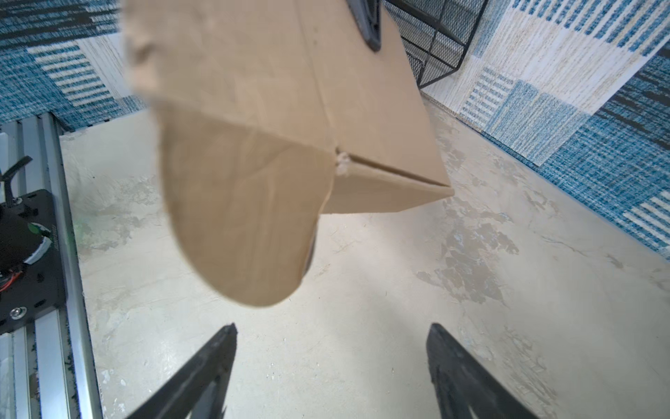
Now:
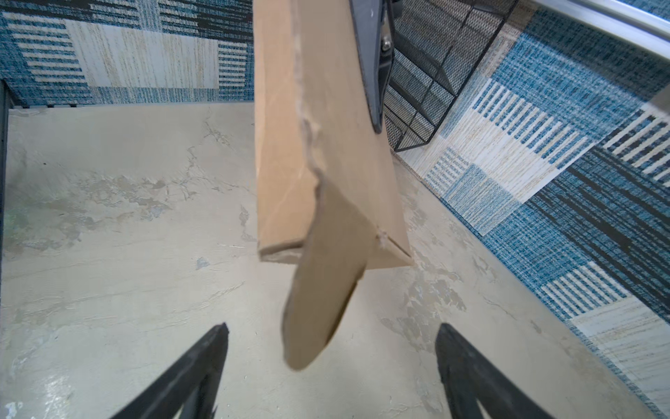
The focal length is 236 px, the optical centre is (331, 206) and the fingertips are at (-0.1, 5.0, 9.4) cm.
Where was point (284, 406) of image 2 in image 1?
[324, 361]
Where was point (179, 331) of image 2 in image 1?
[221, 304]
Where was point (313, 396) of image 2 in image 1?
[352, 348]
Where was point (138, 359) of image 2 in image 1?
[192, 330]
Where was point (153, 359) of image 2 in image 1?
[203, 329]
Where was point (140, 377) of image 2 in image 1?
[196, 344]
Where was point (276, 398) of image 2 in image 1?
[315, 356]
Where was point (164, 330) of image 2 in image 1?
[209, 304]
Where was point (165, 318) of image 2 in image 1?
[208, 294]
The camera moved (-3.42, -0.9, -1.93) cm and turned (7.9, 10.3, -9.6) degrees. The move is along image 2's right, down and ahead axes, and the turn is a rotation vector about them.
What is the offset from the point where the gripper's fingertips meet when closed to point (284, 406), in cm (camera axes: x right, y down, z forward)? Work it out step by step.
Match in image 1: (324, 361)
Lens distortion: small
Without the rotation = (324, 361) rotated by (-7.9, -10.3, 9.6) degrees = (245, 411)
Shift in x = 245 − 284 = -39 px
Pixels from centre = 245 − 331 = -86 px
Depth = (focal length × move right − pixels from centre × move ahead) / shift = (236 × (-3.42) − (-86) × (-1.93)) / (-39) = (-807.12 − 165.98) / (-39) = -973.1 / (-39) = 25.0 cm
Right of the camera ≈ -4.9 cm
Down from the camera ≈ 19.9 cm
Offset = (right, down, depth) − fingertips = (-4.9, 19.9, 25.0) − (-0.1, 5.0, 9.4) = (-4.8, 14.9, 15.6) cm
Would closing now pinch that exact spot? no
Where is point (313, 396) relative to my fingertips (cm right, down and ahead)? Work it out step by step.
Match in image 1: (352, 348)
Lens distortion: small
Without the rotation = (352, 348) rotated by (-7.9, -10.3, 9.6) degrees = (280, 396)
Shift in x = 280 − 313 = -33 px
Pixels from centre = 280 − 331 = -51 px
Depth = (focal length × move right − pixels from centre × move ahead) / shift = (236 × (-3.42) − (-51) × (-1.93)) / (-33) = (-807.12 − 98.43) / (-33) = -905.55 / (-33) = 27.4 cm
Right of the camera ≈ -2.1 cm
Down from the camera ≈ 20.6 cm
Offset = (right, down, depth) − fingertips = (-2.1, 20.6, 27.4) − (-0.1, 5.0, 9.4) = (-2.0, 15.6, 18.0) cm
Would closing now pinch that exact spot? no
